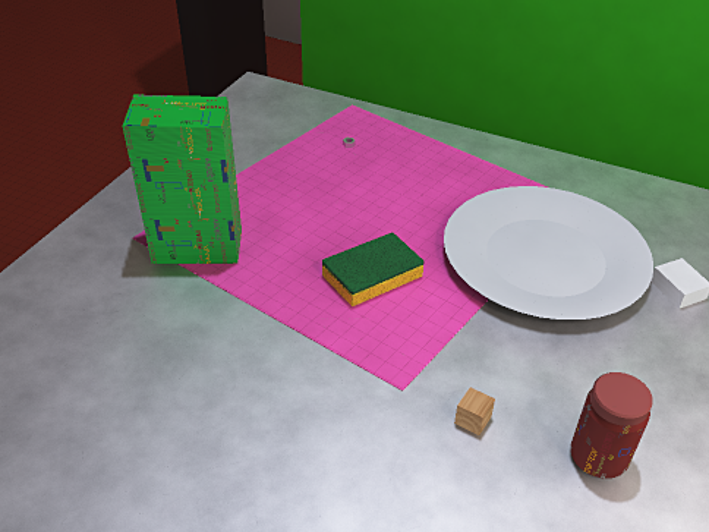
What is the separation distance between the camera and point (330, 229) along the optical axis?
102.0cm

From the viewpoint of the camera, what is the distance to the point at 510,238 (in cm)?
100.7

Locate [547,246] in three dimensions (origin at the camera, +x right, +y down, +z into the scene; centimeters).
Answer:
(25.2, -2.5, 99.5)

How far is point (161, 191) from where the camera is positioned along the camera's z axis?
893 mm

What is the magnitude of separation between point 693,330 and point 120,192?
2.479 feet

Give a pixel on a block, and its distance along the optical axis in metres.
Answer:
(473, 411), 0.756 metres

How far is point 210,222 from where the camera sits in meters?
0.922

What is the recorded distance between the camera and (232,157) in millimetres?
924

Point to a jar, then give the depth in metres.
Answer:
(611, 425), 0.678 metres

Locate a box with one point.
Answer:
[185,178]

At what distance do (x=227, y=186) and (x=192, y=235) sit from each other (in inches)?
3.26

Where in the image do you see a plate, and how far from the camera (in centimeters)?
(548,252), 98.5 centimeters

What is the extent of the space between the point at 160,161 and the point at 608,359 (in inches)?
21.27

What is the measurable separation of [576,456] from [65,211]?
82.38 inches

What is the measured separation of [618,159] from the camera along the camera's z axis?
54.64 inches

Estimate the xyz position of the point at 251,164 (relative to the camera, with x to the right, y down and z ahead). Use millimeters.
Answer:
(-144, -143, 1133)

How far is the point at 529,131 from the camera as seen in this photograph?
143.3 centimetres

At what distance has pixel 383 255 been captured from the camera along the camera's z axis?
94.1 centimetres
